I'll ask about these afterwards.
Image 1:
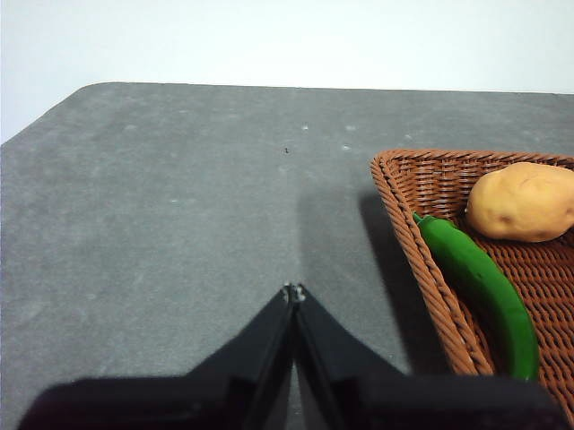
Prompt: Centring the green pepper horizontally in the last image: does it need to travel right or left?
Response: left

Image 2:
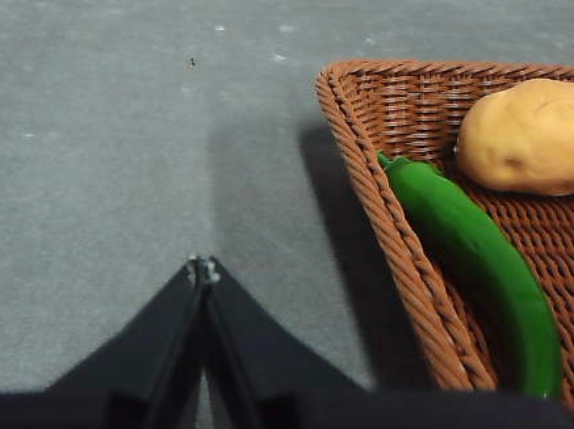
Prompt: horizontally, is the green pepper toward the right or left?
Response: right

